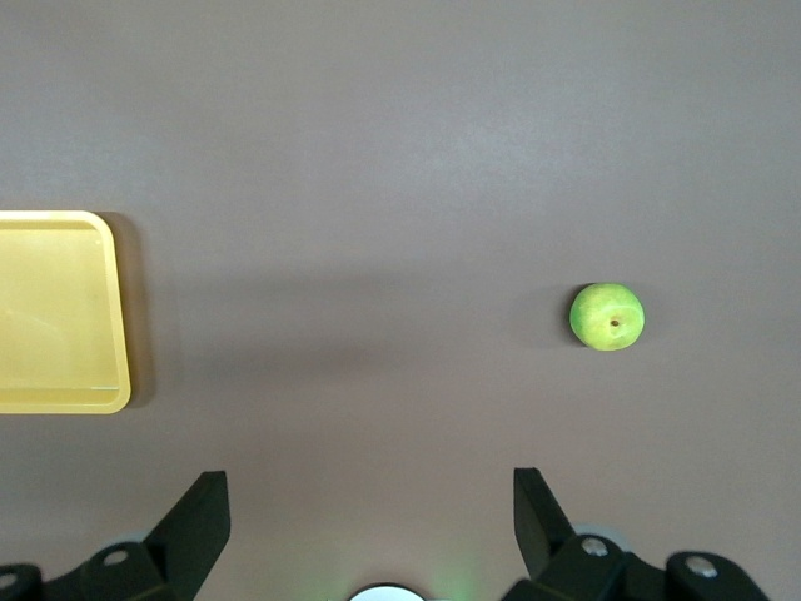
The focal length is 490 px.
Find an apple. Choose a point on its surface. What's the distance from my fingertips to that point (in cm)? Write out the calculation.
Where the fingertips would meet: at (371, 478), depth ~ 16.4 cm
Apple: at (607, 314), depth ~ 55.8 cm
Forward = object depth - fingertip depth = 55.8 - 16.4 = 39.4 cm
Right of the fingertips ~ 24.7 cm
Down from the fingertips ~ -4.5 cm
Distance = sqrt(forward**2 + right**2 + down**2) = sqrt(39.4**2 + 24.7**2 + (-4.5)**2) = 46.7 cm
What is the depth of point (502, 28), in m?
0.56
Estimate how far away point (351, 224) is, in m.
0.61
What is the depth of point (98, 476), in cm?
68.3
